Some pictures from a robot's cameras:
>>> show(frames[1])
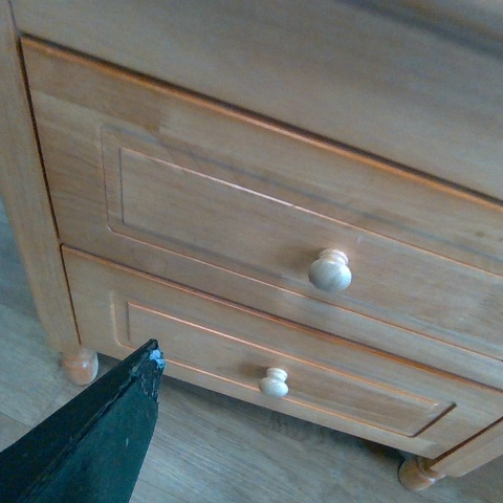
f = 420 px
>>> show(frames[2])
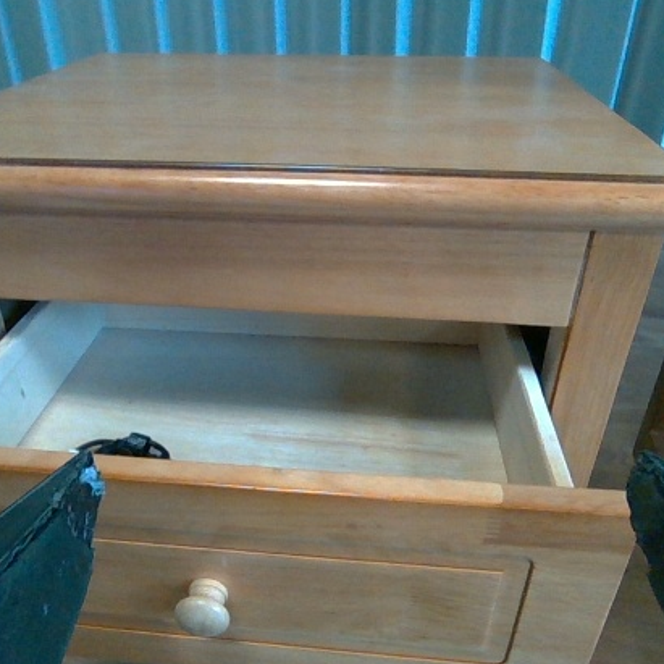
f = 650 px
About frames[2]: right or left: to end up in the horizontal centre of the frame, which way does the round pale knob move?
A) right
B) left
A) right

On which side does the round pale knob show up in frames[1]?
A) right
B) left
A) right

